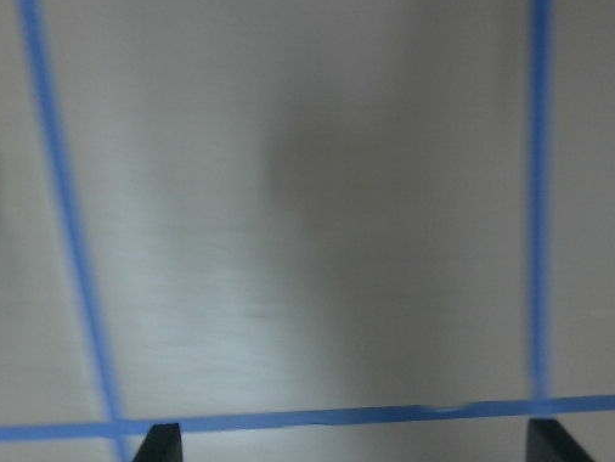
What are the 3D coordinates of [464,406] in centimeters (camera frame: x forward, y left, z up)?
(31.4, -8.8, -9.8)

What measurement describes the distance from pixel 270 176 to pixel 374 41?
0.082 meters

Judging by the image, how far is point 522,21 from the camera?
0.264 m

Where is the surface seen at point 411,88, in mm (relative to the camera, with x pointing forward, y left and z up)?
(271, -50, 69)

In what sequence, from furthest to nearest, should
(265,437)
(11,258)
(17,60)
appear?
(265,437), (11,258), (17,60)

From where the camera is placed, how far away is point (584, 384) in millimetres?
311

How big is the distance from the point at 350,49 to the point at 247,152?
0.230 ft

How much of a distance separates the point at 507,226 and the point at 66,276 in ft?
0.755

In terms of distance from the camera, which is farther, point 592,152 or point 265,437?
point 265,437

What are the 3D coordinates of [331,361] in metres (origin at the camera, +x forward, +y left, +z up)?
(0.307, -0.013, -0.071)

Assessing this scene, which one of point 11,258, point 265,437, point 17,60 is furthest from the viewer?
point 265,437

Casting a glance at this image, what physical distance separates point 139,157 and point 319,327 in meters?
0.128

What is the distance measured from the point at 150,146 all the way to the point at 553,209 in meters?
0.205

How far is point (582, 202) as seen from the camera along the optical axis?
286 millimetres

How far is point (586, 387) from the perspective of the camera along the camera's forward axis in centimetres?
31.1

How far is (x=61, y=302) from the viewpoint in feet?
0.979

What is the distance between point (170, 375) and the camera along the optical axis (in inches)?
12.17

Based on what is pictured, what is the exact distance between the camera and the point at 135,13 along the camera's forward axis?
0.861 ft

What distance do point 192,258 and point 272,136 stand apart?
0.248 ft

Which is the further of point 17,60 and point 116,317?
point 116,317

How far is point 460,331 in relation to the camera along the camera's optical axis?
30.3 cm

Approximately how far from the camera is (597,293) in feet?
0.976

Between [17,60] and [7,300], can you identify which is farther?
[7,300]
